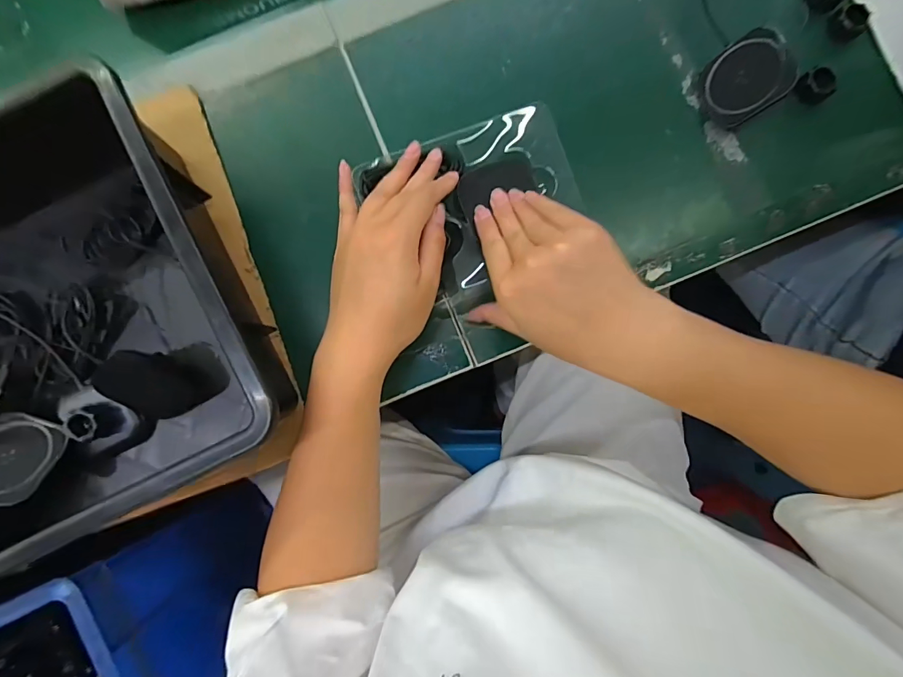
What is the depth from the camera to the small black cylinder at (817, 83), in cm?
36.0
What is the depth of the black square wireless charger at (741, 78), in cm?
34.0
